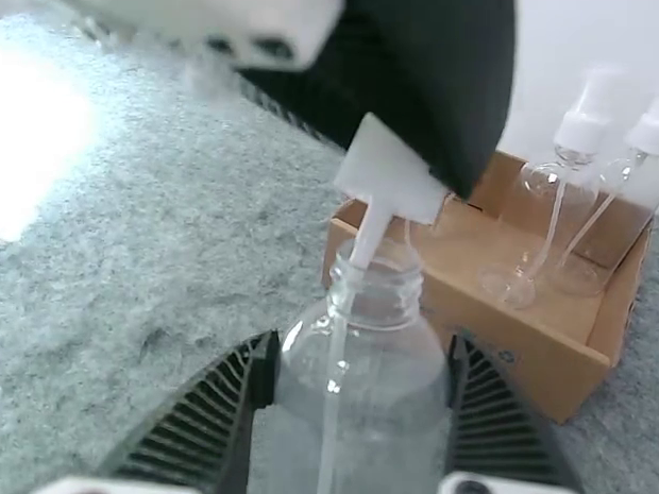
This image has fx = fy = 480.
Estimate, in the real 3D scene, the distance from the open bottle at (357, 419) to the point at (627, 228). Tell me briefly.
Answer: ~10.8in
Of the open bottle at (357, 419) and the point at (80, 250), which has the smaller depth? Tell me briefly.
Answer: the open bottle at (357, 419)
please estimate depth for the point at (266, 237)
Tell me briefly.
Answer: Looks like 13.4in.
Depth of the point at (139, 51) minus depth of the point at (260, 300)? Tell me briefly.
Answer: 10.5in farther.
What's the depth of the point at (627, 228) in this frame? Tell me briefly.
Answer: Its depth is about 12.2in.
